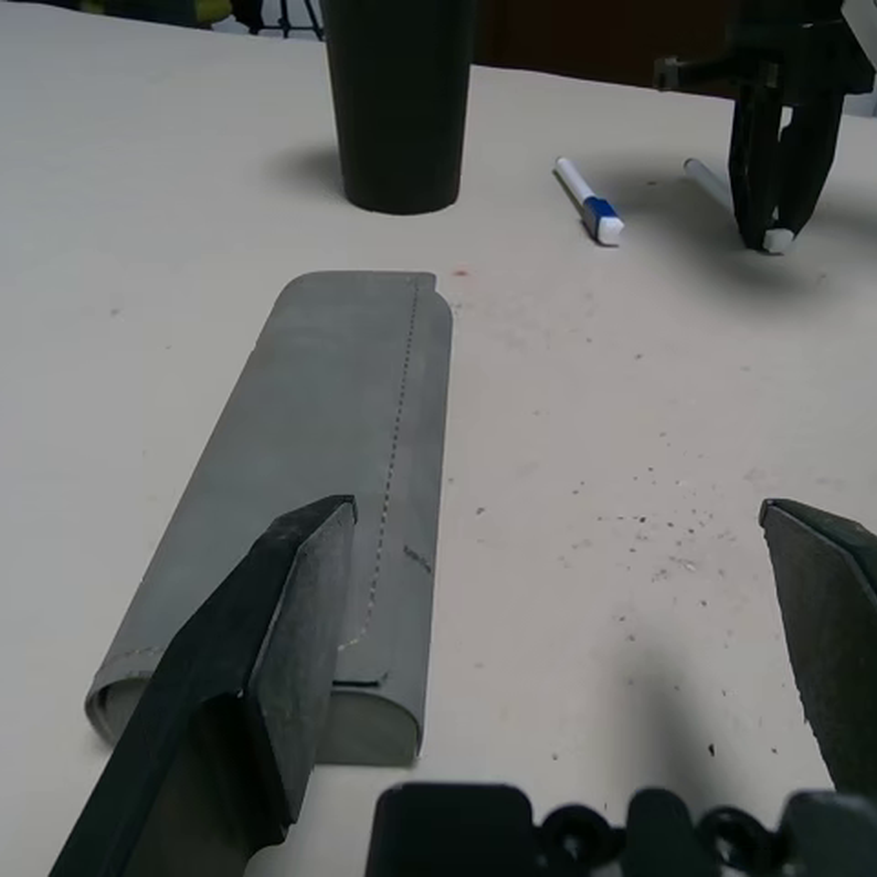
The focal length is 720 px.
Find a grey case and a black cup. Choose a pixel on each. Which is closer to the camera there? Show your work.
Grey case: pixel (337, 401), depth ≈ 18.0 cm
Black cup: pixel (399, 53), depth ≈ 30.3 cm
Comparison: 18.0 < 30.3
Closer to the camera: grey case
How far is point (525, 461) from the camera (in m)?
0.210
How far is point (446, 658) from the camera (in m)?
0.155
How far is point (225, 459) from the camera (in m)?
0.162
